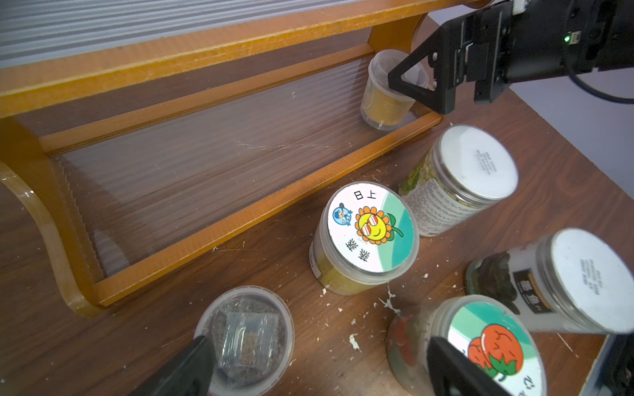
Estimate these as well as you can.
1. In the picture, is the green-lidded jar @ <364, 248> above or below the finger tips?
above
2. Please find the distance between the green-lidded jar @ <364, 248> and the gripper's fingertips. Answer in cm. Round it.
9 cm
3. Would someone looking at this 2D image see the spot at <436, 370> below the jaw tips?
yes
